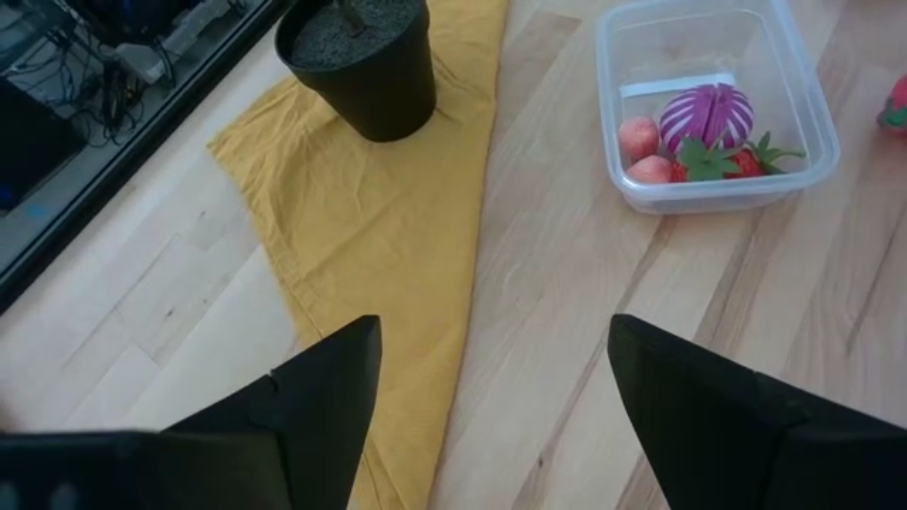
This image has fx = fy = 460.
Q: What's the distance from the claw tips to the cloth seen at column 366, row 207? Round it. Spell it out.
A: Twenty-eight centimetres.
